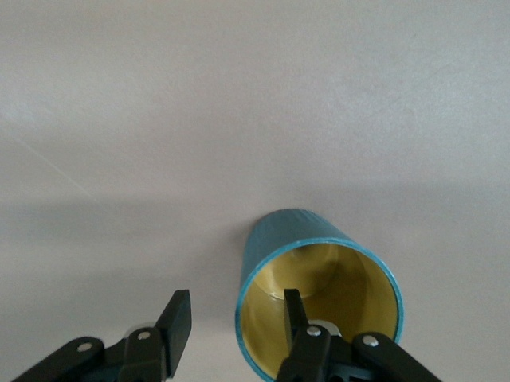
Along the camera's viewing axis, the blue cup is 22.6 cm out.
